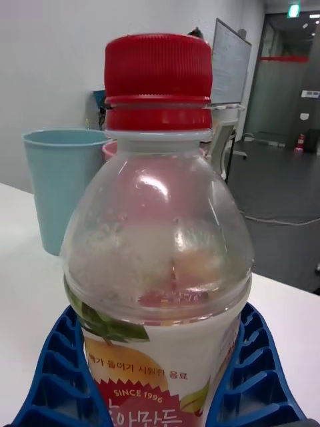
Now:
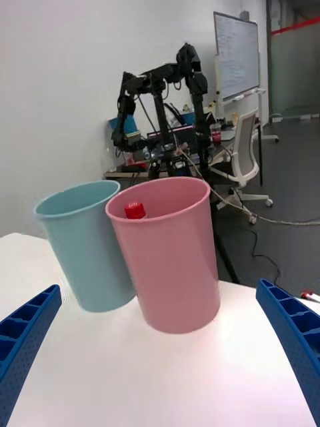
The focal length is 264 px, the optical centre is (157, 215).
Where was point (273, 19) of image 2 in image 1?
[265, 46]
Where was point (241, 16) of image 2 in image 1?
[239, 32]
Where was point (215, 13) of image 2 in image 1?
[217, 19]
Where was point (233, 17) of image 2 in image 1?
[233, 31]
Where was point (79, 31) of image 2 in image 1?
out of view
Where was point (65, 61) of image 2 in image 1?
[62, 15]
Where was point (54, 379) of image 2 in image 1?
[12, 307]
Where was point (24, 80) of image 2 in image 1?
[13, 19]
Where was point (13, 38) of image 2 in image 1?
out of view
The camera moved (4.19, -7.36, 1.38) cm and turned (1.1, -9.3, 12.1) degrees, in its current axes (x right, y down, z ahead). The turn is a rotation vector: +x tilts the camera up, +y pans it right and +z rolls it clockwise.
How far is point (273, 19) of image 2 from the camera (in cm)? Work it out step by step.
Match in image 1: (265, 46)
Lens distortion: too large to triangulate
Estimated depth: about 561.8 cm
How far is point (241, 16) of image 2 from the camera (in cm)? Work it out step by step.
Match in image 1: (239, 32)
Lens distortion: too large to triangulate
Estimated depth: about 425.8 cm
